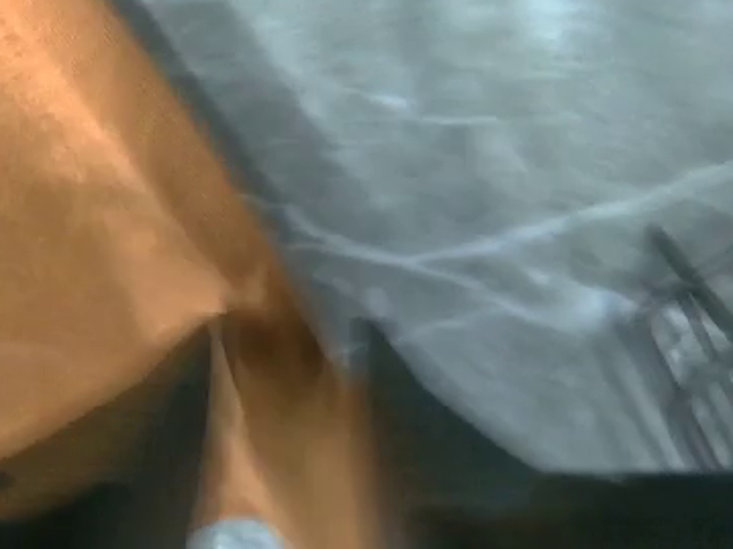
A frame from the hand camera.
Q: What distance separates pixel (697, 272) from the camera in millimetres?
A: 204 mm
Q: Estimate how far pixel (256, 533) lies from pixel (646, 466) in the physical scene. (in millimetres)
A: 113 mm
Q: How far does pixel (697, 272) sit from pixel (419, 113) in millimetres?
A: 85 mm
Q: At what distance from the camera does pixel (256, 533) appear in millimetres?
A: 229 mm
Q: Report the depth value at pixel (431, 441). (in millimetres)
A: 89 mm
